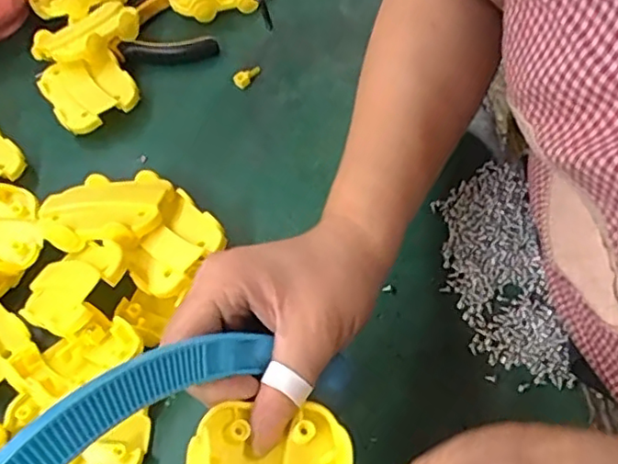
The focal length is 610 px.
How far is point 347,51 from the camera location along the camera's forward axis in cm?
51.6

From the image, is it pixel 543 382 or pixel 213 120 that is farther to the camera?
pixel 213 120

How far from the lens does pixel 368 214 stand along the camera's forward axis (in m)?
0.293

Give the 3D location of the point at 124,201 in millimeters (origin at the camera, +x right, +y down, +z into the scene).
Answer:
(-122, -19, 428)

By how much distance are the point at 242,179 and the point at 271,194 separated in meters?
0.025

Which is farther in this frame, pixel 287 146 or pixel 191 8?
pixel 191 8

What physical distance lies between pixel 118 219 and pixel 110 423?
0.224 m

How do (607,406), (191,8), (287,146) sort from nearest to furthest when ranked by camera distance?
(607,406) → (287,146) → (191,8)

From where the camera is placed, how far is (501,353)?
1.153 feet

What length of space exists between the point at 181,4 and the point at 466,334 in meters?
0.388

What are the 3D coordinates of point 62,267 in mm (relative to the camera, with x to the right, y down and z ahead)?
(-162, 25, 423)

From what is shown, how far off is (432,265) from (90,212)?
22.8 centimetres

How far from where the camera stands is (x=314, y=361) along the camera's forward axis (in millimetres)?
252

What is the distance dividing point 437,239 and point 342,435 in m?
0.188

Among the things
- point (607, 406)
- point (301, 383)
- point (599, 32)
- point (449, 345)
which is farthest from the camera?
point (449, 345)

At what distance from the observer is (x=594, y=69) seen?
8.49 inches

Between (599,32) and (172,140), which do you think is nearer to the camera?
(599,32)

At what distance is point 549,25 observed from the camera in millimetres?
240

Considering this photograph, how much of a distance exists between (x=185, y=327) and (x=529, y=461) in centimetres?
13.9

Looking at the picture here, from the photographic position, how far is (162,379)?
0.734 ft

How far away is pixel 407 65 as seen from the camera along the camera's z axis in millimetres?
340

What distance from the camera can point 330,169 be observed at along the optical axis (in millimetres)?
458

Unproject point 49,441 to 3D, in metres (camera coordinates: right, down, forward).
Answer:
(-0.080, 0.065, 0.194)
